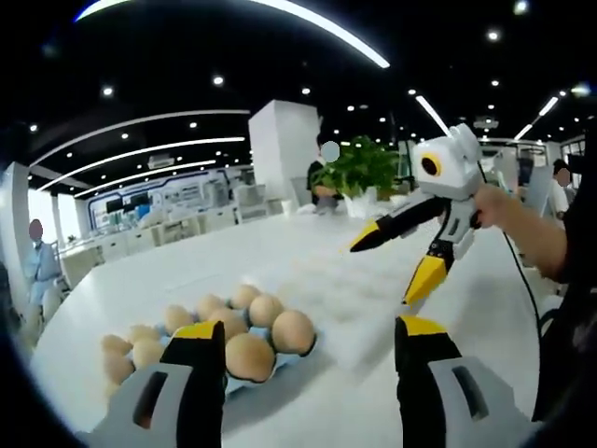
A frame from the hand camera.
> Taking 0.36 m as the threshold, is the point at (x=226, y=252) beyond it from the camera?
yes
